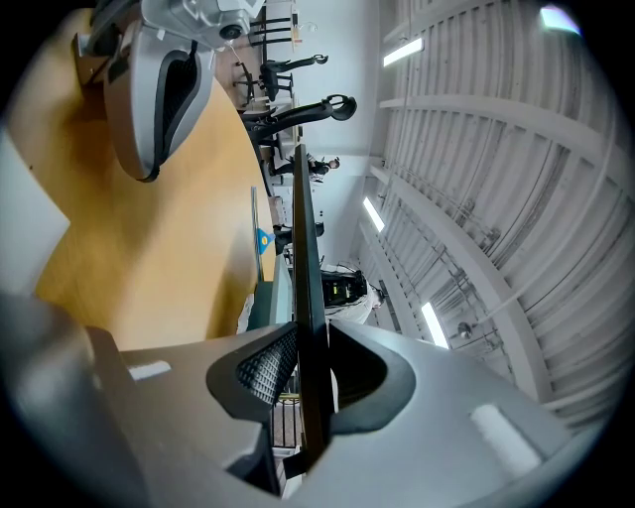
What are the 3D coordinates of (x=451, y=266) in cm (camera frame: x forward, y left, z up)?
(175.0, -196.5, -26.2)

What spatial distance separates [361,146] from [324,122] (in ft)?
3.366

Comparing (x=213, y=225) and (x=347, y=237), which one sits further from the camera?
(x=347, y=237)

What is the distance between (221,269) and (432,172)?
9.437 ft

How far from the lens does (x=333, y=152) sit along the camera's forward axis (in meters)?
3.223

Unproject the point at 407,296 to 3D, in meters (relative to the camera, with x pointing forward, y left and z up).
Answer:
(2.854, -1.928, -1.022)

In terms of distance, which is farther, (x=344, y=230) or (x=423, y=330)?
(x=344, y=230)

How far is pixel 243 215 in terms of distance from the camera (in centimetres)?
38.6

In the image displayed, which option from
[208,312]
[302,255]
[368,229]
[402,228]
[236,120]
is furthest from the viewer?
[368,229]

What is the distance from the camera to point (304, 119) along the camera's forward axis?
26.14 inches

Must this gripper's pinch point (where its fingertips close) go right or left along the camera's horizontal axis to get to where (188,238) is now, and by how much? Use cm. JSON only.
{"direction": "left", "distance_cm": 18.3}

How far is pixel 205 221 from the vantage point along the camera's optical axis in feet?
0.736

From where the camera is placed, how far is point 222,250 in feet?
0.914

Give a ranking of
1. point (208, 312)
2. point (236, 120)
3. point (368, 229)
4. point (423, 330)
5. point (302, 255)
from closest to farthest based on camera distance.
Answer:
point (302, 255), point (208, 312), point (236, 120), point (423, 330), point (368, 229)

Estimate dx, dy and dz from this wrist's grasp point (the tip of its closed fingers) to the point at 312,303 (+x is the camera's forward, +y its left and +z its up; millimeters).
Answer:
(2, -3, 12)

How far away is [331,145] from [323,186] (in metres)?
1.025

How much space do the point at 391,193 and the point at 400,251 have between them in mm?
1324

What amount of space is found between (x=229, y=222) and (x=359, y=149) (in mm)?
3887

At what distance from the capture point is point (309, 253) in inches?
4.87

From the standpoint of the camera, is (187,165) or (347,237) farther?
(347,237)

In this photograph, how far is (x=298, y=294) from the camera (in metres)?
0.114

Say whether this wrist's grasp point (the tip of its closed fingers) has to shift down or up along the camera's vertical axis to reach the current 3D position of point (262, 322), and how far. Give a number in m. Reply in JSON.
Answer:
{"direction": "down", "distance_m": 0.141}

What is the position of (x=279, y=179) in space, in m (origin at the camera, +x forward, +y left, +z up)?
(3.784, 1.023, 1.877)

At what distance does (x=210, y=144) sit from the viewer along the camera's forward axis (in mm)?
213

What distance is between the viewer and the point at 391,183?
2.729 meters

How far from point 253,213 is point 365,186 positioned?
3.977m

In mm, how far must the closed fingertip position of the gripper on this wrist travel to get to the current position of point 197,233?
222
